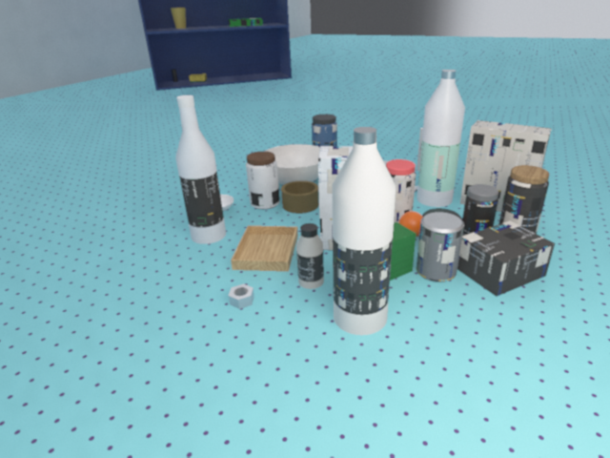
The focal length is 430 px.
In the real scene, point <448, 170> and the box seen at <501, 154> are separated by 12 cm, point to point.
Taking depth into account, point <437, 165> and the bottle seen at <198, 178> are 54 cm apart.
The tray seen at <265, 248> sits 90 cm from the camera.
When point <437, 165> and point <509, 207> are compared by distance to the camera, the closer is point <509, 207>.
